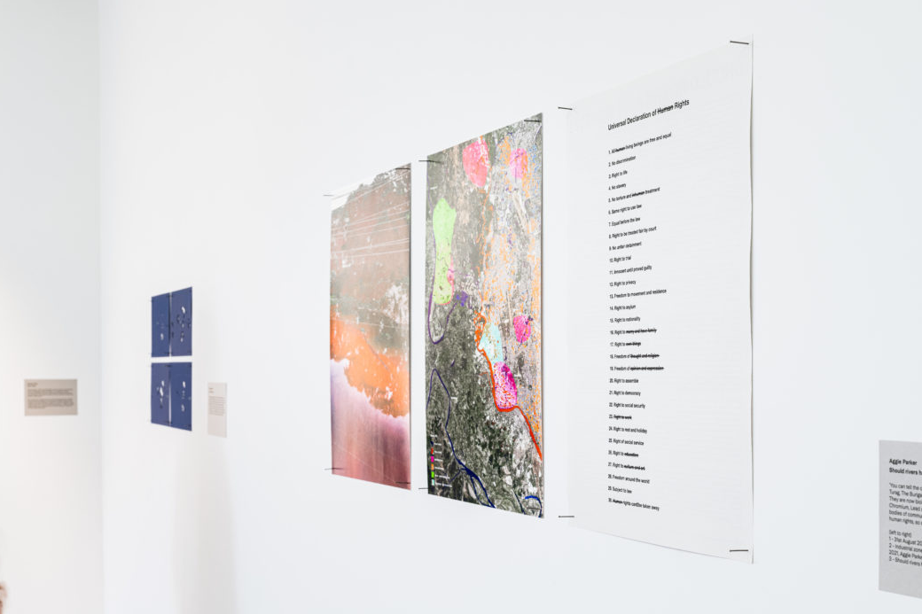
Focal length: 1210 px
Question: What's the depth to the white paper sheet at (665, 308)?
A) 6.9 feet
B) 3.7 feet
Answer: A

Question: the depth at the orange and pink abstract print at (483, 319)?
A) 5.5 feet
B) 8.3 feet
Answer: B

Question: What's your best estimate of how long the orange and pink abstract print at (483, 319) is?
A) 2.5 feet
B) 1.2 feet
Answer: A

